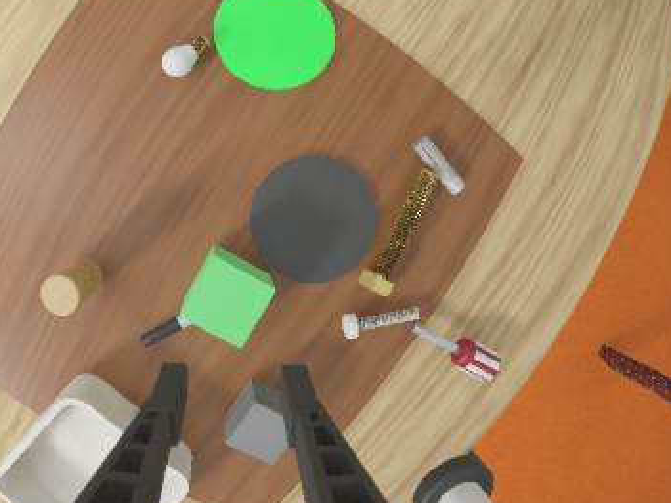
Q1. Quick one: depth of the battery @ <163, 331> in mm?
A1. 297 mm.

Q2. Quick one: depth of the spot at <8, 35> in mm?
A2. 237 mm.

Q3. Quick one: depth of the cube @ <228, 297> in mm?
A3. 269 mm.

Q4. Quick one: depth of the cylinder @ <71, 285> in mm?
A4. 230 mm.

Q5. Quick one: depth of the spot at <283, 163> in mm?
A5. 306 mm.

